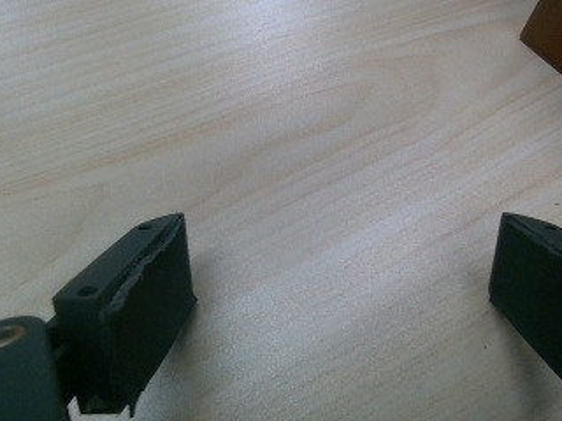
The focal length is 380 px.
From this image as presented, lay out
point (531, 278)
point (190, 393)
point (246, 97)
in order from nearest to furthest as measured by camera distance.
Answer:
point (531, 278) → point (190, 393) → point (246, 97)

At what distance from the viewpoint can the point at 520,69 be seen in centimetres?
14.0

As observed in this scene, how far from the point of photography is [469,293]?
101mm

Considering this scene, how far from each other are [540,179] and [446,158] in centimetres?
3.0

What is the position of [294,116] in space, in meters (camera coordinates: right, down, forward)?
(0.005, -0.033, 0.134)

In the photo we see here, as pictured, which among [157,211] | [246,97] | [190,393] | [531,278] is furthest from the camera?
[246,97]

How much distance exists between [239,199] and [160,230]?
0.039m

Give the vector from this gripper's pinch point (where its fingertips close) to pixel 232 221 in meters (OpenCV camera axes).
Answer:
(-0.031, -0.004, 0.003)

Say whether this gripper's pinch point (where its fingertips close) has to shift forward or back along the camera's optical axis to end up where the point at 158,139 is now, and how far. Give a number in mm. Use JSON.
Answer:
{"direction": "forward", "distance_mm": 20}

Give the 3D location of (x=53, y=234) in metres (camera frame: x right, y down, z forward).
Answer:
(-0.067, 0.007, 0.117)

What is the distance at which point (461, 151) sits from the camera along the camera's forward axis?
123 millimetres

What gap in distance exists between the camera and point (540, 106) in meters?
0.131

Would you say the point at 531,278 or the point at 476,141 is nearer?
the point at 531,278

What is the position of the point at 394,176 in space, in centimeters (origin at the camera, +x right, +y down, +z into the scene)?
(3.6, -1.1, 12.0)

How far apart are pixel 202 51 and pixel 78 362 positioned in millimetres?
125

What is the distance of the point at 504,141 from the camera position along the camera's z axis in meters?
0.124

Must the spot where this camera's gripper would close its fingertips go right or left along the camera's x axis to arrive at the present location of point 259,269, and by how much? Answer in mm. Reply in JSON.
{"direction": "left", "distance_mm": 23}

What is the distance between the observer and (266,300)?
10.4cm

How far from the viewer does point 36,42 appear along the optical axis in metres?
0.159

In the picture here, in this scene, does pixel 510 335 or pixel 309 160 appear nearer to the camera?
pixel 510 335

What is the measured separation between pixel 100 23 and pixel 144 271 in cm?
13.8

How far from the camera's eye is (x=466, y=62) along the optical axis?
0.143 m

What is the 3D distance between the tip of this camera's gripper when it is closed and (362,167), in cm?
2.6

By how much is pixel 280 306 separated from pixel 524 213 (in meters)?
0.079

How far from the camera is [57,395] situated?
4.8cm

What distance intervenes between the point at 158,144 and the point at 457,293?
0.342 ft

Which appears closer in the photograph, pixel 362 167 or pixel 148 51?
pixel 362 167
